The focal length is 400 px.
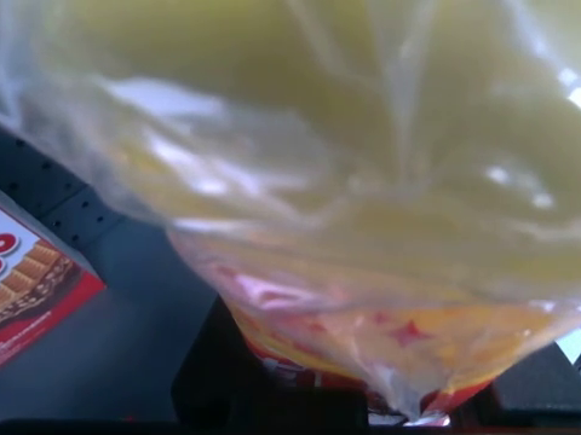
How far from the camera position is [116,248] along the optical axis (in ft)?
1.197

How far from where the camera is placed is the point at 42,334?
327mm

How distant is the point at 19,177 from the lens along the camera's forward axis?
295 mm

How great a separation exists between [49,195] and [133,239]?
7.6 cm

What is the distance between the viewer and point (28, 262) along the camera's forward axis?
0.912 feet

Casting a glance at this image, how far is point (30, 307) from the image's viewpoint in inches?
11.84

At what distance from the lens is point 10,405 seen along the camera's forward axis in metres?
0.304

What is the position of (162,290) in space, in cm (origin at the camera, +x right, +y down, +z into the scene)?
(-10.5, 6.1, 34.2)

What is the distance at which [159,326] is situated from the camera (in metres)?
0.326

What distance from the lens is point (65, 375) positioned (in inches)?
12.29

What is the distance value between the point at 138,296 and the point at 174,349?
0.057 metres

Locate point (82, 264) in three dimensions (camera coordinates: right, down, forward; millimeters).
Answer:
(-165, 37, 333)

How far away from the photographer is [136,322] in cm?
33.0

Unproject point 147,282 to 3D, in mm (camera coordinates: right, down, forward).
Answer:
(-120, 54, 347)
